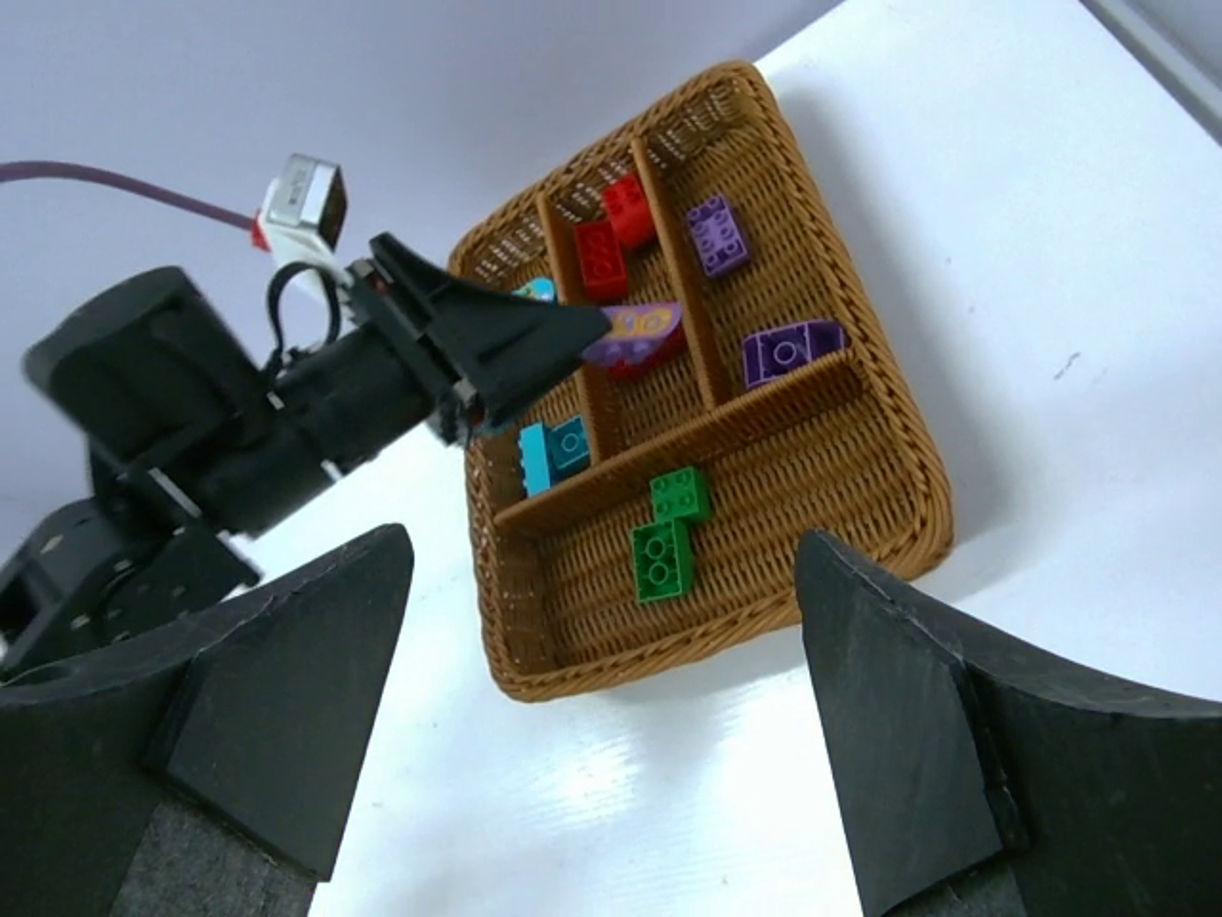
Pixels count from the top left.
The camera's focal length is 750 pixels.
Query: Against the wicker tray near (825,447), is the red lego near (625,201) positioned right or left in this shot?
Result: Left
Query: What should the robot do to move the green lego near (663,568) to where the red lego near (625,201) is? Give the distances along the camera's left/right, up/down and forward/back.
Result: Left: 24 millimeters, up: 266 millimeters and forward: 97 millimeters
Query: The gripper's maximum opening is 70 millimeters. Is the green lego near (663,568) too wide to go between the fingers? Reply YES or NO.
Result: NO
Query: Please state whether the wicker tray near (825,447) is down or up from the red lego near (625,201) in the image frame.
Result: Down
